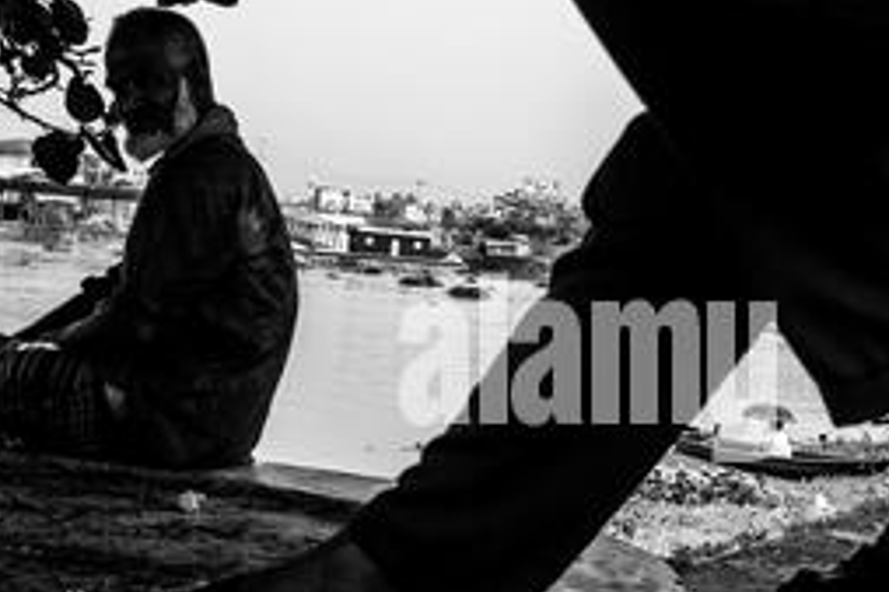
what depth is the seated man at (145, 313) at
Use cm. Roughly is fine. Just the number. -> 340
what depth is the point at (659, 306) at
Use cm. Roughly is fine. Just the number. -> 171
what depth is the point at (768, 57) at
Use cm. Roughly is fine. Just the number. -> 147
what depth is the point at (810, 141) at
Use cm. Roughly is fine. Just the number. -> 151
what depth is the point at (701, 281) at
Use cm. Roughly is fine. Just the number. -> 170
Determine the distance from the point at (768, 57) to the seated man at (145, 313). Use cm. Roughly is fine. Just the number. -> 215
